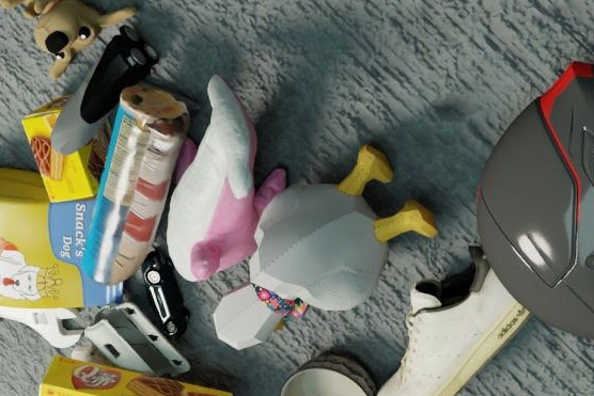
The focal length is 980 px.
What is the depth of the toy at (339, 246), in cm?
102.9
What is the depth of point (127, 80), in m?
1.094
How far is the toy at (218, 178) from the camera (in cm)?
106.4
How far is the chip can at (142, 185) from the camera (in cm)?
109.9
